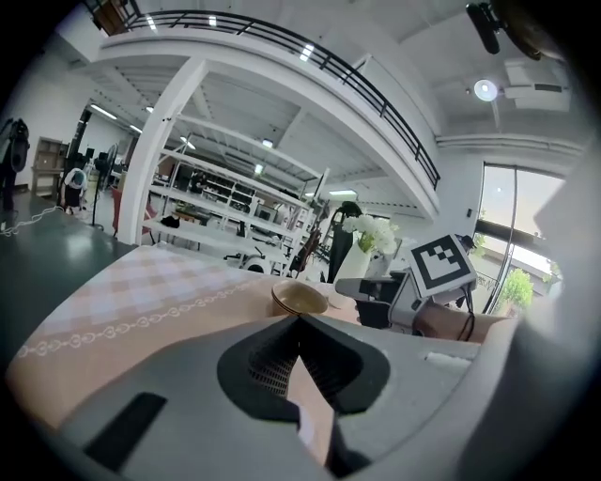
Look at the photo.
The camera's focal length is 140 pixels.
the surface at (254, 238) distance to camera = 2.35 meters
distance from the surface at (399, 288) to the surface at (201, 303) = 0.30 meters
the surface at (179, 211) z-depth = 1.93 meters
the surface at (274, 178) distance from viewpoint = 5.11 meters
